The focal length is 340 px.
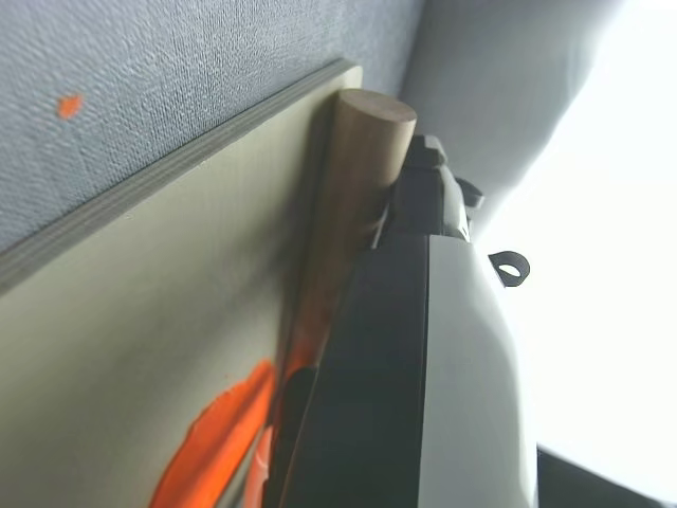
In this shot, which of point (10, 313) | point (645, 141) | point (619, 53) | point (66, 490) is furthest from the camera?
point (645, 141)

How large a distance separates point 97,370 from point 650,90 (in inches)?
11.00

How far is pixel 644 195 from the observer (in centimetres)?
23.3

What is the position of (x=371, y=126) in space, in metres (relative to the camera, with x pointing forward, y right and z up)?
(0.097, 0.002, 0.040)

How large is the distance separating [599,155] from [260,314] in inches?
9.21

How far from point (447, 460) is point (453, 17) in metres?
0.234

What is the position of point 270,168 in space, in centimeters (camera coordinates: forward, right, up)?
(9.3, -2.6, 2.7)

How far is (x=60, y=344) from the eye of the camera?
5.3 centimetres

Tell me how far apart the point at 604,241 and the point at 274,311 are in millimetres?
258

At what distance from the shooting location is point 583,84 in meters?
0.197

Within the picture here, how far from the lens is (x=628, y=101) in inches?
7.79

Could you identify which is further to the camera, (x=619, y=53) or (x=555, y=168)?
(x=555, y=168)

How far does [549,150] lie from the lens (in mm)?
230

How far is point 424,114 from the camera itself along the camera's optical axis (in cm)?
24.0

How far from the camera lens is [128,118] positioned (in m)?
0.055

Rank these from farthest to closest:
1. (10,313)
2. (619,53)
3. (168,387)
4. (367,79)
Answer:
(619,53) > (367,79) > (168,387) > (10,313)

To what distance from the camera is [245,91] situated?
80mm

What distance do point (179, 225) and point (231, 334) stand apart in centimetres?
5.5

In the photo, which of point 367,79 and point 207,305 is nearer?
point 207,305

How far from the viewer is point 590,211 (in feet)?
0.822

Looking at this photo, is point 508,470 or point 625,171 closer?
point 508,470

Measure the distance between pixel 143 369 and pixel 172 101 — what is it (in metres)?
0.058

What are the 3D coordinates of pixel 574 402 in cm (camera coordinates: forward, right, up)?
(41.6, 25.8, -16.8)
